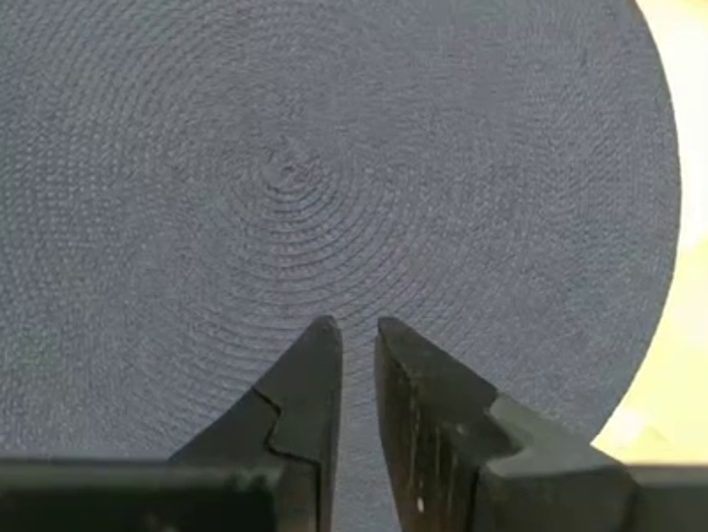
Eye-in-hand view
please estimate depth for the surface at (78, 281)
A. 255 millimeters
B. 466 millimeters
A.

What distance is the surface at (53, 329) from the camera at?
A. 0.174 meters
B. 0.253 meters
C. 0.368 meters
B.

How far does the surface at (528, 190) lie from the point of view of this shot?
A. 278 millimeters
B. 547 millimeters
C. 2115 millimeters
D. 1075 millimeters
A.

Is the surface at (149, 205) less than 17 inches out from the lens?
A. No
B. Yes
B.

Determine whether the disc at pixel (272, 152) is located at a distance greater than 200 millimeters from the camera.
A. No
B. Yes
B.

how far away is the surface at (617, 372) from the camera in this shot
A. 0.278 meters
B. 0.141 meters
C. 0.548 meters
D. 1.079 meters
A.

